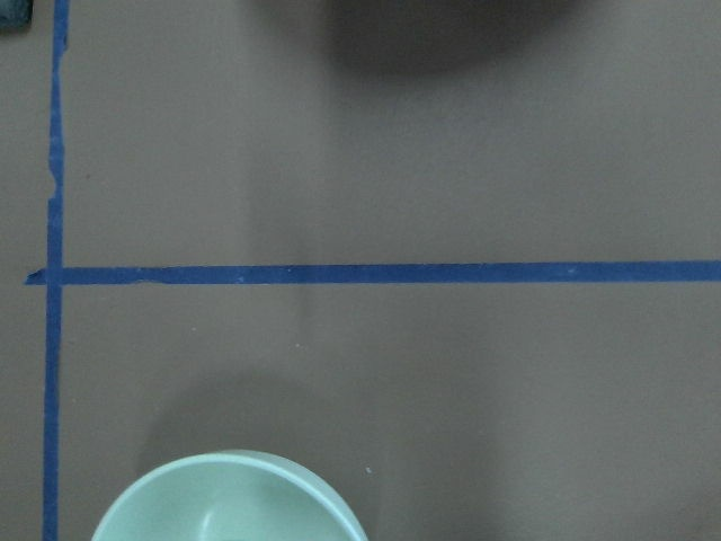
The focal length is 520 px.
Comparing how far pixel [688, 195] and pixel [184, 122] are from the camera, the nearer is pixel [688, 195].
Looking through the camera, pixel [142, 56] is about 12 inches away.
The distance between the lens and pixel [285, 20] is 11 inches.
